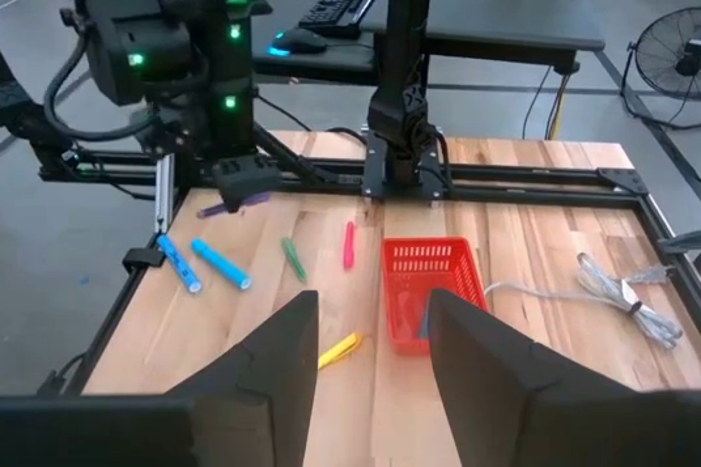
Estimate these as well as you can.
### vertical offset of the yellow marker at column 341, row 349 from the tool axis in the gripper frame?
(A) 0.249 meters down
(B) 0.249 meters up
(A) 0.249 meters down

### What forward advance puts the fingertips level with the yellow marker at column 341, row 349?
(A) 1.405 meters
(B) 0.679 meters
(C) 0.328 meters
(C) 0.328 meters

